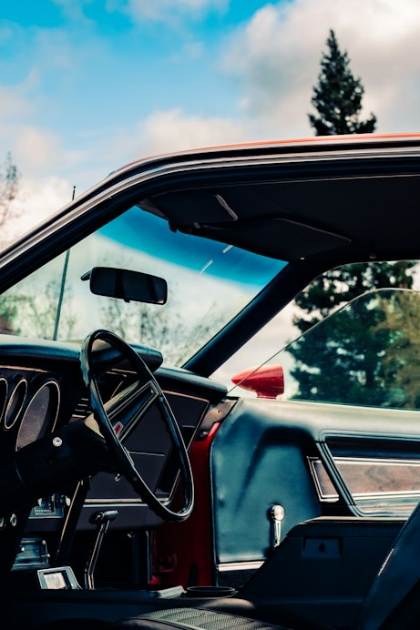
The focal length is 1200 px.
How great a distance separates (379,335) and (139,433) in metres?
0.80

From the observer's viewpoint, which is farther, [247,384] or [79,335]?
[247,384]

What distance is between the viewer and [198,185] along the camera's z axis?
278cm

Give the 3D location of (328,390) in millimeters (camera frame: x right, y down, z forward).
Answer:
(383, 243, 3866)

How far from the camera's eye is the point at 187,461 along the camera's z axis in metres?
3.40

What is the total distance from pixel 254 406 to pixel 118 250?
39.1 inches

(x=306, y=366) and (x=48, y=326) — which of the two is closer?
(x=48, y=326)

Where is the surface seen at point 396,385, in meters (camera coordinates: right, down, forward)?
(0.59, 0.22, 3.78)

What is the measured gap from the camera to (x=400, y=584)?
259cm

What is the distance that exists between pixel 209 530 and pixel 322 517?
1.21ft

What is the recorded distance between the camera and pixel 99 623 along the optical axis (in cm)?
287

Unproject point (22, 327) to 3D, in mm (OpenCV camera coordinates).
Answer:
(-478, 33, 3095)

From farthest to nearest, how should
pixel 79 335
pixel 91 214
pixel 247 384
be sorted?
pixel 247 384
pixel 79 335
pixel 91 214

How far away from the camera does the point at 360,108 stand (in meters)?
45.0

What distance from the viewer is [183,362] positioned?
3.89 m

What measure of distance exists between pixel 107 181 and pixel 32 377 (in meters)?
0.68

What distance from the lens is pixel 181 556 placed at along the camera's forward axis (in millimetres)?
3893

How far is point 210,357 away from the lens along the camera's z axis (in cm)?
406

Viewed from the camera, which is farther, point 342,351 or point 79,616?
point 342,351

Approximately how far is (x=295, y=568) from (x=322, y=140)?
1.37 meters

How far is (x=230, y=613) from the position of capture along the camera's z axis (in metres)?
3.26

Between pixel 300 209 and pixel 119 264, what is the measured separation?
23.7 inches

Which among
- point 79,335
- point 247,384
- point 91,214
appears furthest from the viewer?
point 247,384
